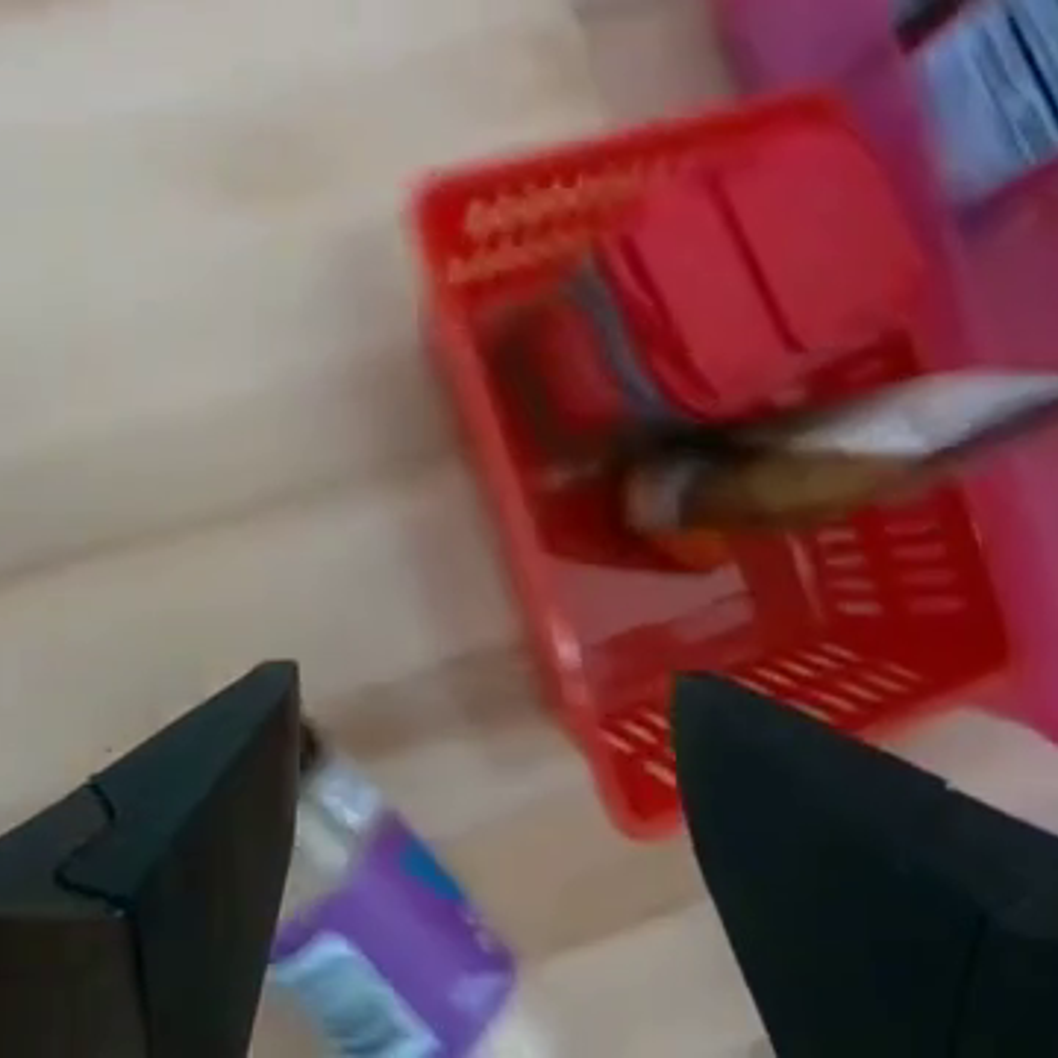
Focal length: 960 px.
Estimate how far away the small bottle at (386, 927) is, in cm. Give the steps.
Actual size ≈ 4.4 cm
Opposite edges: (295, 1004), (449, 876)
Size in the image = √((449 − 295)² + (1004 − 876)²) = 200 px
Depth = focal length × actual size / size in the image = 960 × 4.4 / 200 = 21.1 cm
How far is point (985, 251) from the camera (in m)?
0.298
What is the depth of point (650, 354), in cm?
18.9
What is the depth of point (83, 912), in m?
0.055
